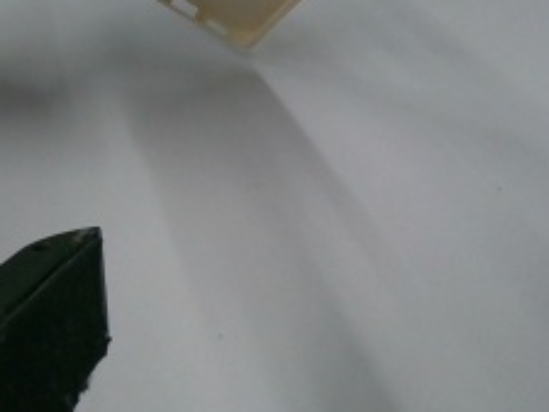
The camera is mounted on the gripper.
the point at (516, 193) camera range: 0.212 m
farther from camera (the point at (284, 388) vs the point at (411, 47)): The point at (411, 47)
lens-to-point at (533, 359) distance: 0.172 m
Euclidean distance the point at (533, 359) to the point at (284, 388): 0.084 m
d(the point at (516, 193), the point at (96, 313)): 0.180 m
